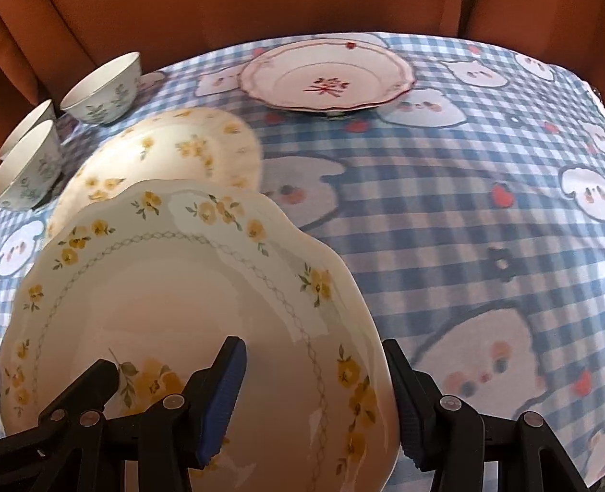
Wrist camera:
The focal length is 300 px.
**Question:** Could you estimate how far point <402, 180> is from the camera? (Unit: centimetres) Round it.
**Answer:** Roughly 21 centimetres.

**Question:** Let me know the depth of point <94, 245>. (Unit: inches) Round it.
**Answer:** The camera is 5 inches from point <94, 245>.

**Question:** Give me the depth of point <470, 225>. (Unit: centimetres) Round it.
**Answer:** 19 centimetres, roughly.

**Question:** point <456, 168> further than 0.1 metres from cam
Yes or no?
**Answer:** Yes.

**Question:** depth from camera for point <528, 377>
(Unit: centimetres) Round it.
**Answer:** I'd say 14 centimetres.

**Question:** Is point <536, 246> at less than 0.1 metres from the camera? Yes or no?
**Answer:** No.

